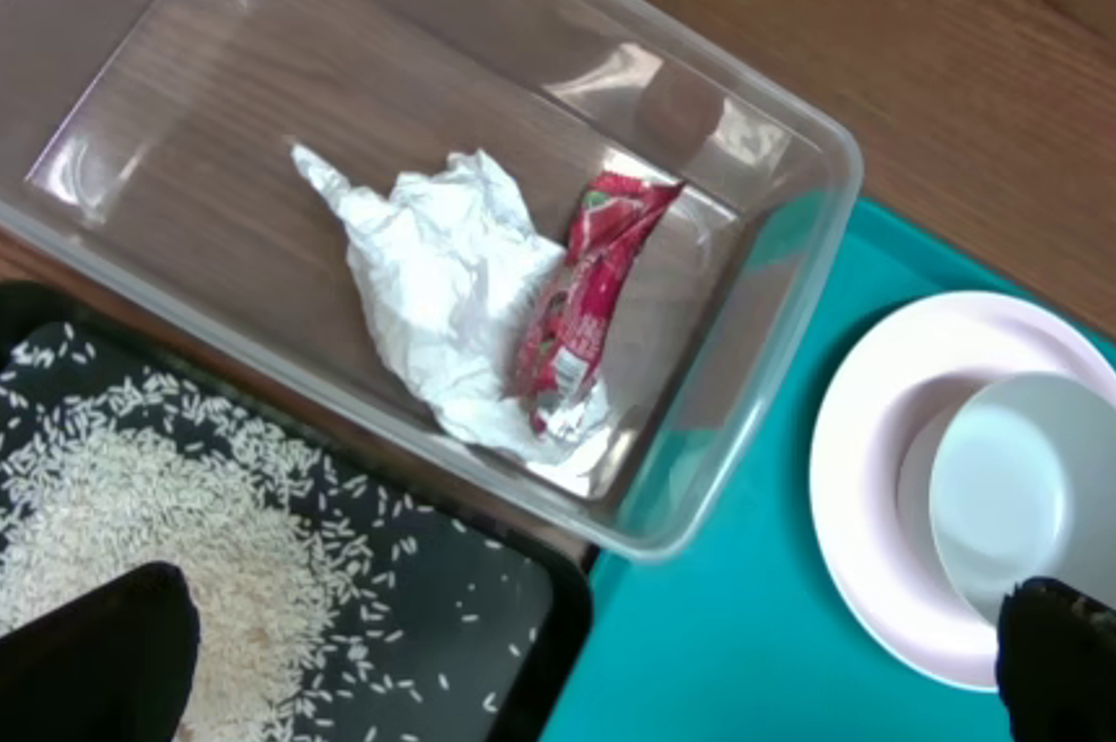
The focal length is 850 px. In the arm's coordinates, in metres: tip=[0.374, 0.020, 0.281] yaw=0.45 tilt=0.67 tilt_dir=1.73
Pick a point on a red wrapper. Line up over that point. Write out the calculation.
Red wrapper: at (626, 203)
Where the gripper would land: (455, 507)
Error right in the image ≈ 0.071 m
Error up in the image ≈ 0.138 m
Image right, in the arm's axes = (cos(yaw), sin(yaw)) = (cos(0.45), sin(0.45)) = (0.900, 0.435)
Image up, in the arm's axes = (-sin(yaw), cos(yaw)) = (-0.435, 0.900)
Move = error right × image right + error up × image up = 0.071 × (0.900, 0.435) + 0.138 × (-0.435, 0.900) = (0.004, 0.155) m
New position = tip + move = (0.374, 0.020) + (0.004, 0.155) = (0.378, 0.175) m
Distance to move = √(0.004² + 0.155²) = 0.155 m
Lined up before moving (within 0.02 m)? 0.155 ≥ 0.02, so no
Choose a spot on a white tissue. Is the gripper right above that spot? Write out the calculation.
White tissue: at (452, 260)
Where the gripper would land: (455, 507)
Error right in the image ≈ -0.007 m
Error up in the image ≈ 0.100 m
Image right, in the arm's axes = (cos(yaw), sin(yaw)) = (cos(0.45), sin(0.45)) = (0.900, 0.435)
Image up, in the arm's axes = (-sin(yaw), cos(yaw)) = (-0.435, 0.900)
Move = error right × image right + error up × image up = -0.007 × (0.900, 0.435) + 0.100 × (-0.435, 0.900) = (-0.050, 0.087) m
New position = tip + move = (0.374, 0.020) + (-0.050, 0.087) = (0.324, 0.107) m
Distance to move = √((-0.050)² + 0.087²) = 0.100 m
Lined up (within 0.02 m)? 0.100 ≥ 0.02, so no
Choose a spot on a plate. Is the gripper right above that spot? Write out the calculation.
Plate: at (966, 338)
Where the gripper would land: (455, 507)
Error right in the image ≈ 0.247 m
Error up in the image ≈ 0.083 m
Image right, in the arm's axes = (cos(yaw), sin(yaw)) = (cos(0.45), sin(0.45)) = (0.900, 0.435)
Image up, in the arm's axes = (-sin(yaw), cos(yaw)) = (-0.435, 0.900)
Move = error right × image right + error up × image up = 0.247 × (0.900, 0.435) + 0.083 × (-0.435, 0.900) = (0.186, 0.182) m
New position = tip + move = (0.374, 0.020) + (0.186, 0.182) = (0.560, 0.202) m
Distance to move = √(0.186² + 0.182²) = 0.260 m
Lined up (within 0.02 m)? 0.260 ≥ 0.02, so no
